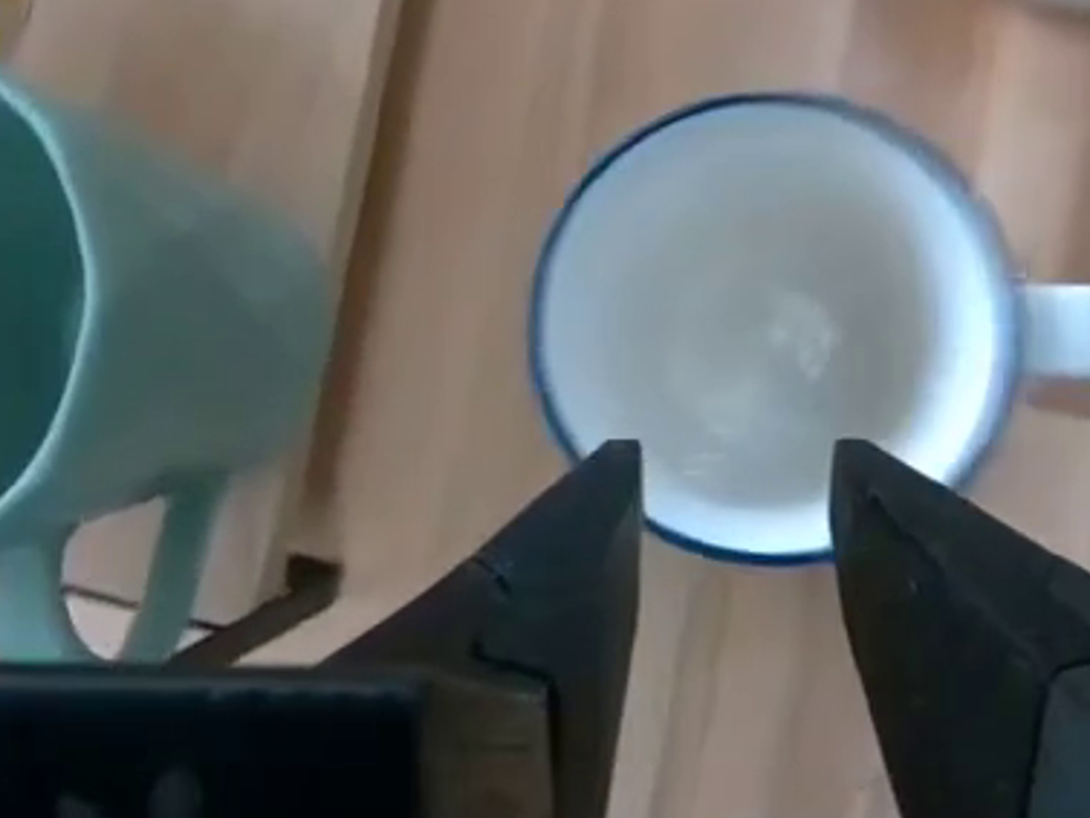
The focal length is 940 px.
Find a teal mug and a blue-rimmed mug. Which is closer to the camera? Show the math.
Teal mug: at (30, 316), depth ≈ 22.1 cm
Blue-rimmed mug: at (787, 307), depth ≈ 17.6 cm
Comparison: 17.6 < 22.1
Closer: blue-rimmed mug
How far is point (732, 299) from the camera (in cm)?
17.7
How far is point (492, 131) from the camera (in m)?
0.282
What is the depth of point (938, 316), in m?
0.166
